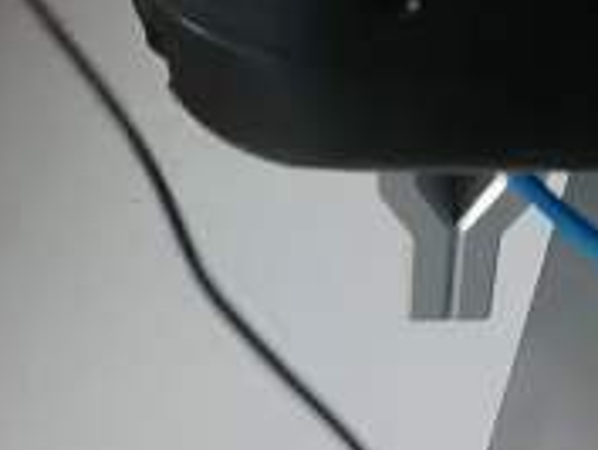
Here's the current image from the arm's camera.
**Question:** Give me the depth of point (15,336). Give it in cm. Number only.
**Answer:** 145.5

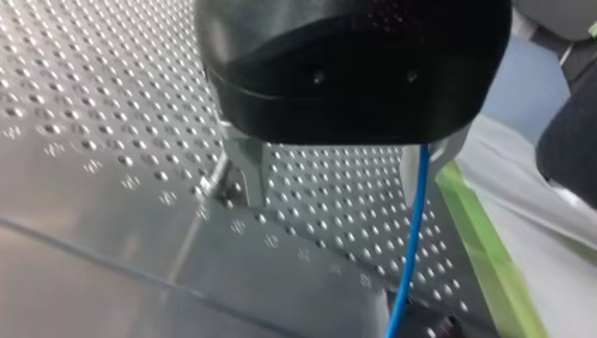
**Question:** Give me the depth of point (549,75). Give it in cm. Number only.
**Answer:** 115.9

